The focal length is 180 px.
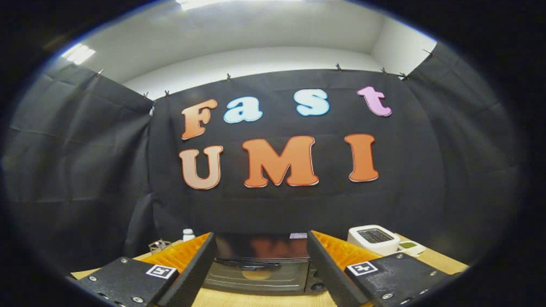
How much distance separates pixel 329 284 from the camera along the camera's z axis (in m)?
0.072

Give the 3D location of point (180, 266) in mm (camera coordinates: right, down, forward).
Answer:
(-54, 76, 71)

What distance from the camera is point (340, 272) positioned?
0.067 meters

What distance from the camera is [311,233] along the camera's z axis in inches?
5.17

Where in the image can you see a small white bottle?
[188,235]

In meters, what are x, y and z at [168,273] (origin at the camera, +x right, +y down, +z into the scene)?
(-0.052, 0.068, 0.054)

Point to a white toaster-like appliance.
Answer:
(373, 238)

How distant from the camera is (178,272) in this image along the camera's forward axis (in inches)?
2.40

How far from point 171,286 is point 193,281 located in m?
0.023

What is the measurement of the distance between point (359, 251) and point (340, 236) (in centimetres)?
72.5

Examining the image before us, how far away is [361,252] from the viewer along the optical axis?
0.284ft

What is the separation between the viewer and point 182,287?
0.168 ft

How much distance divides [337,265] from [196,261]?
8.8 cm

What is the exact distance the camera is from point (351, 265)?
0.219 feet

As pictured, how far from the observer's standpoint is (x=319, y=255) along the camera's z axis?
0.102 metres

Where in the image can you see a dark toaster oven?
(260,272)
